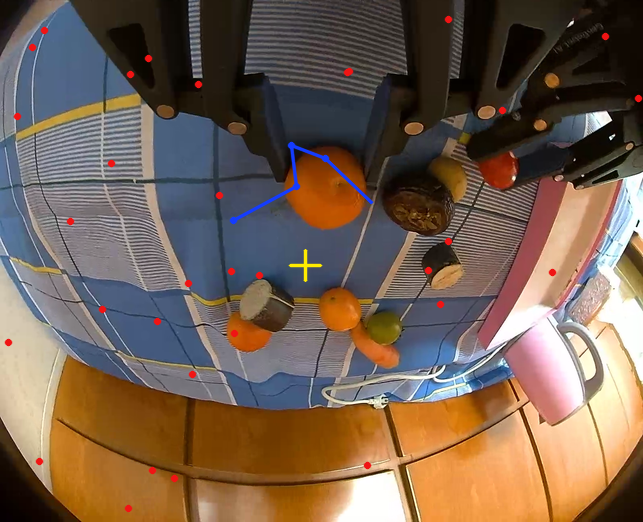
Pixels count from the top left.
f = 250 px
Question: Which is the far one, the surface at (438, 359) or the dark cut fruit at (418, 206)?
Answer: surface at (438, 359)

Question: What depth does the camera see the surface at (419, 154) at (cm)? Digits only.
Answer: 13.2

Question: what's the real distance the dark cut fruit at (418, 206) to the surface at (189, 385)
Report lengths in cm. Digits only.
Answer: 40.4

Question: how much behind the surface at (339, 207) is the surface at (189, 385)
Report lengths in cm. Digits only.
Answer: 19.2

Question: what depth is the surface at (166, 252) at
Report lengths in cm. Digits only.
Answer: 15.2

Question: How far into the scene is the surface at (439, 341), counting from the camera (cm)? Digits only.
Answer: 29.9

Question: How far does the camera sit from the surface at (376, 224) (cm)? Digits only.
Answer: 16.2

